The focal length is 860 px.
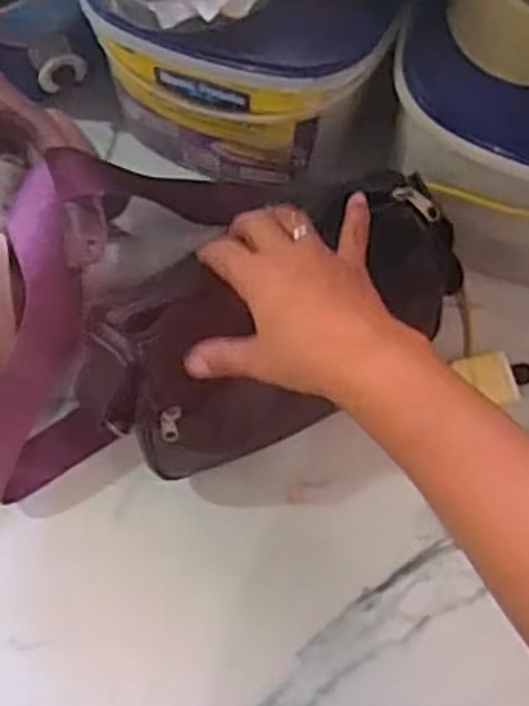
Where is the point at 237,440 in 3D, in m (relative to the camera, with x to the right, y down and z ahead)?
(-0.018, 0.058, 0.569)

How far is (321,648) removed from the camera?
585 mm

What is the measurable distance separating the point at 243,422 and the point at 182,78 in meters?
0.24

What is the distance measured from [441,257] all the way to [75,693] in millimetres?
381

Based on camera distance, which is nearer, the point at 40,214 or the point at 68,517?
the point at 40,214

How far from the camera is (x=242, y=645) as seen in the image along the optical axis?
58.3 centimetres

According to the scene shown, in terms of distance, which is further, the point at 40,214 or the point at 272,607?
the point at 272,607

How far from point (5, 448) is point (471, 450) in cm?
31.8

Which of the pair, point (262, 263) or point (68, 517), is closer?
point (262, 263)

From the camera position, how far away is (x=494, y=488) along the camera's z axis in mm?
395

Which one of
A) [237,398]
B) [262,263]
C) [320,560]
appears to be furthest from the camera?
[320,560]

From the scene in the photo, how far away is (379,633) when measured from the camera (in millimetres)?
591

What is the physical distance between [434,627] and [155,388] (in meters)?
0.27

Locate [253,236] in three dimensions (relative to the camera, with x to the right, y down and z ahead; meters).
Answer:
(-0.007, -0.070, 0.512)

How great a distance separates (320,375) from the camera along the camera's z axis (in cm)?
44.8

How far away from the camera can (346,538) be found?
0.61m

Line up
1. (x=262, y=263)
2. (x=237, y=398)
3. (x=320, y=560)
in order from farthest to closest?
(x=320, y=560), (x=237, y=398), (x=262, y=263)

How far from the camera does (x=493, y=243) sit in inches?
26.08

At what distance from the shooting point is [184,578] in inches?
23.48

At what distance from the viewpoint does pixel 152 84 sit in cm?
60.2

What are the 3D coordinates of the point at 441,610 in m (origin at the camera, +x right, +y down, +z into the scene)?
(0.121, 0.177, 0.609)

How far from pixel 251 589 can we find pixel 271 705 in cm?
7.4

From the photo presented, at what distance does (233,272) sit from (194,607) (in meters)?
0.24
